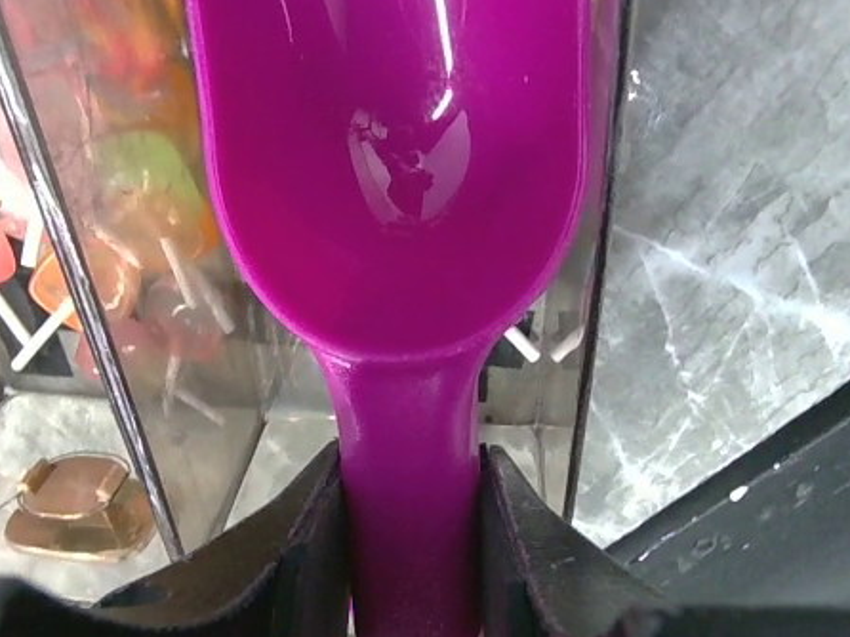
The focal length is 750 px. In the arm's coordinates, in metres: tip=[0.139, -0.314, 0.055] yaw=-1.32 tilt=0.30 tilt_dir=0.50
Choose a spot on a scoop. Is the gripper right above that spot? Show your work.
Scoop: at (393, 88)
Going straight down, the gripper lands at: (423, 457)
Offset right in the image ~ -0.002 m
Offset up in the image ~ 0.071 m
Image right, in the arm's axes = (cos(yaw), sin(yaw)) = (cos(-1.32), sin(-1.32)) = (0.248, -0.969)
Image up, in the arm's axes = (-sin(yaw), cos(yaw)) = (0.969, 0.248)
Move = offset right * image right + offset up * image up = -0.002 * (0.248, -0.969) + 0.071 * (0.969, 0.248) = (0.068, 0.020) m
New position = tip + move = (0.139, -0.314) + (0.068, 0.020) = (0.207, -0.294) m
Distance to move = sqrt(0.068**2 + 0.020**2) = 0.071 m
Lined up (within 0.02 m)? 0.071 >= 0.02, so no
